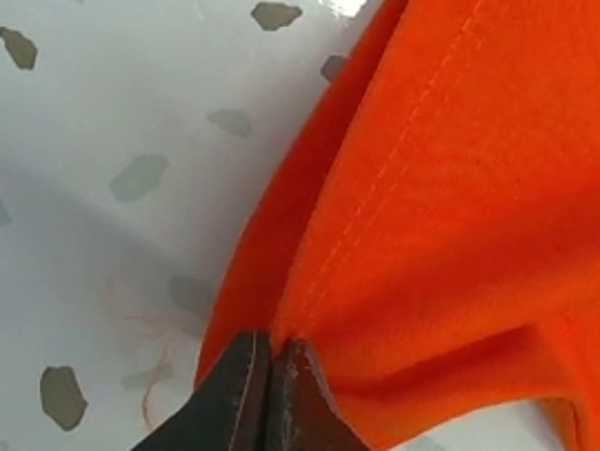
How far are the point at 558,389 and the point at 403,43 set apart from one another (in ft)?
0.27

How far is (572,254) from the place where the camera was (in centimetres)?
17.5

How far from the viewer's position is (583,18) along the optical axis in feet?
0.55

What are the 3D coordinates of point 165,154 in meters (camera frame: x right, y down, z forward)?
(-0.025, -0.013, 0.160)

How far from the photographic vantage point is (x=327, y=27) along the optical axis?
6.25 inches

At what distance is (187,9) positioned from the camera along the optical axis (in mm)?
153

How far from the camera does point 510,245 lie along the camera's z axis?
0.572ft

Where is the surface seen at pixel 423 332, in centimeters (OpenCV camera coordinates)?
(2.4, 2.1, 17.1)

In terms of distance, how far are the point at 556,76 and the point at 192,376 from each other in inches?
3.68

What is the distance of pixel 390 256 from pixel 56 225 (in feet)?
0.21

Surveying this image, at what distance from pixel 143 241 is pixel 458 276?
62 millimetres

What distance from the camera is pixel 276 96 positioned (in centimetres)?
16.1

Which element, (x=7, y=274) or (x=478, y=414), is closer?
(x=7, y=274)

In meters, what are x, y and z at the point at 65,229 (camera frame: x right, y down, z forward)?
(-0.043, 0.001, 0.160)

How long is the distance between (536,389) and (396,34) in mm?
79

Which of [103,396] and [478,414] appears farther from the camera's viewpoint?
[478,414]

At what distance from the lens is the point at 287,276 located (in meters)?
0.16

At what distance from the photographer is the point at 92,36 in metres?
0.15

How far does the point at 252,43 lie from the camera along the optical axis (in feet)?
0.51

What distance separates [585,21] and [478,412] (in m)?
0.09
